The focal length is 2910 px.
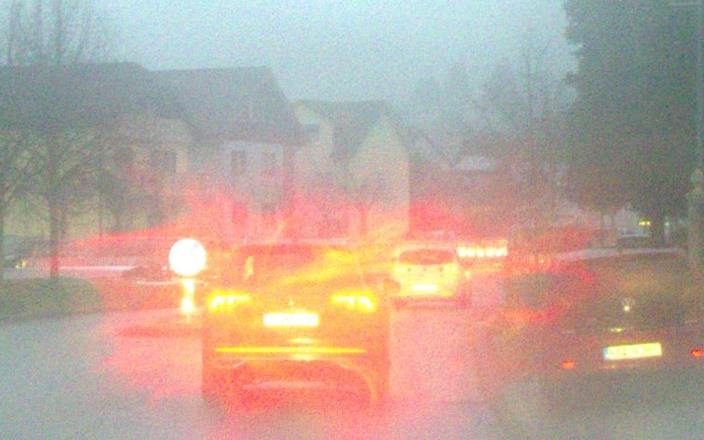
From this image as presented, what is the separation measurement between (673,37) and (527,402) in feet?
111

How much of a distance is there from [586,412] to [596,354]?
532mm

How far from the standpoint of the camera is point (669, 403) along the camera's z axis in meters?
26.5

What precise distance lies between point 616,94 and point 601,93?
196 cm

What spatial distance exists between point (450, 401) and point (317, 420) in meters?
1.27

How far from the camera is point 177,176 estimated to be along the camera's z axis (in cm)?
4841

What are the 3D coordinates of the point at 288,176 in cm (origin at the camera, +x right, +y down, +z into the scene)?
(-106, -72, 4839)

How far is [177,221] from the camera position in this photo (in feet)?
159

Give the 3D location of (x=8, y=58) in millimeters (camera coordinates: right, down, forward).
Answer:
(-8292, -3877, 70129)

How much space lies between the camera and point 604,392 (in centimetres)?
2656

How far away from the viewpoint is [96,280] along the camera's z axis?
48.4m

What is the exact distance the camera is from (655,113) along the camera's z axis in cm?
5981

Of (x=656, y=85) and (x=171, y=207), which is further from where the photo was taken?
(x=656, y=85)

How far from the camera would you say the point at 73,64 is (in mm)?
70293

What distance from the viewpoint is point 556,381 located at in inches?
1050

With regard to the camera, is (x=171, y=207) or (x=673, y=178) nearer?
(x=171, y=207)

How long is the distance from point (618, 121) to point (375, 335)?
33.3 m

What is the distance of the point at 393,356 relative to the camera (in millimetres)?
27525

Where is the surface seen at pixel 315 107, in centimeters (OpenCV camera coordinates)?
(-61, -186, 4841)

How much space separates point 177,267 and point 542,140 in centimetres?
1618
